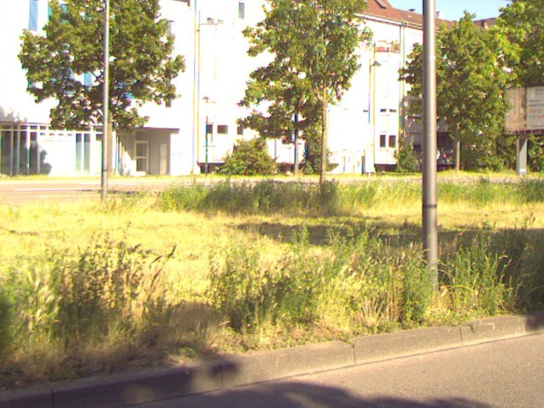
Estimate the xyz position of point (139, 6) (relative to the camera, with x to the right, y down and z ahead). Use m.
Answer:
(-5.88, -8.43, 30.73)

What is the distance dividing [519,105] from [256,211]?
32.7m

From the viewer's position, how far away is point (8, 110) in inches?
1520

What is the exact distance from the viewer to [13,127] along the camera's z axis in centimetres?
3918

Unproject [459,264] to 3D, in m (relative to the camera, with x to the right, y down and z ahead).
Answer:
(1.58, 0.49, 6.01)

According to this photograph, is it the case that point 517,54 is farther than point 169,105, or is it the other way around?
point 517,54

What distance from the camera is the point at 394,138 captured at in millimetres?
60859

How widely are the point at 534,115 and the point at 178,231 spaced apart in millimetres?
35737

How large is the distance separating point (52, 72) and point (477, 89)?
22.9 meters

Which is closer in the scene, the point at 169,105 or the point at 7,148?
the point at 7,148

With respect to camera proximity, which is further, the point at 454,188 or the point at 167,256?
the point at 454,188

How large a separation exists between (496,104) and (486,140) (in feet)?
16.4

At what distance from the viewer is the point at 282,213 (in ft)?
46.4

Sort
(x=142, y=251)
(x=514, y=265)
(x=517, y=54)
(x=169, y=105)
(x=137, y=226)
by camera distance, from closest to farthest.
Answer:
1. (x=514, y=265)
2. (x=142, y=251)
3. (x=137, y=226)
4. (x=169, y=105)
5. (x=517, y=54)

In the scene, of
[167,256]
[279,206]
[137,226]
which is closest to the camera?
[167,256]

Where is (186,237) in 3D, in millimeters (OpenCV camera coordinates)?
(-1202, 441, 10017)

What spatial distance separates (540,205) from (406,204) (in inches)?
127

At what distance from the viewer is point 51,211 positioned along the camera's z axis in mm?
13132

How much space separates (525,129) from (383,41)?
1839cm

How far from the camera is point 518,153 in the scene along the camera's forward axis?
42.9m

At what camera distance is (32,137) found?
39.9 meters

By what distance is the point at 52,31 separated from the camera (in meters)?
29.1

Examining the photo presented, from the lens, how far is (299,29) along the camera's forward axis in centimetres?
1746
